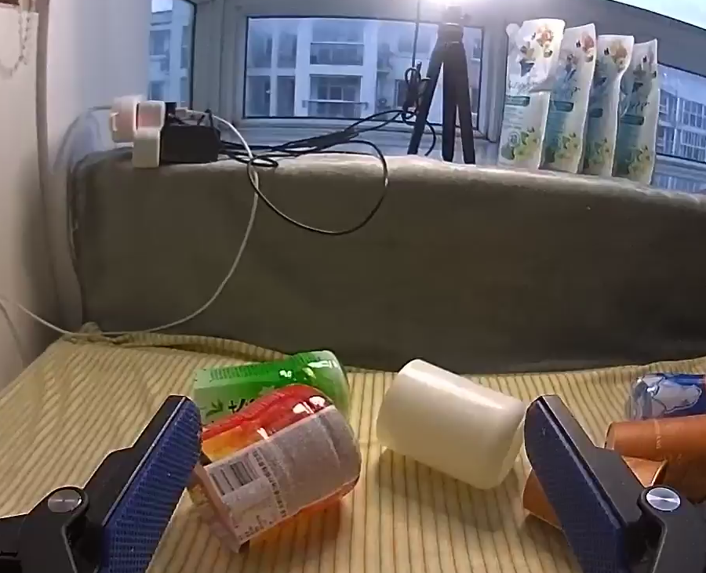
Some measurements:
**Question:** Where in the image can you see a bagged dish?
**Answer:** Bagged dish not found.

**Question:** Say the depth of the grey padded ledge at (x=413, y=252). Say it as you would aloud.
**Answer:** Twenty inches.

**Question:** Could you estimate how far the cream cup is from the camera? Say it as you would aloud.
**Answer:** Twelve inches.

**Question:** Where in the image can you see an orange labelled cup?
**Answer:** (x=279, y=464)

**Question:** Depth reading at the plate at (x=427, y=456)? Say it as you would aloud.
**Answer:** Not visible.

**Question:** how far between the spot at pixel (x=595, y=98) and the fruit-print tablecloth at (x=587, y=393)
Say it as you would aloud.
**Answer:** Not in this picture.

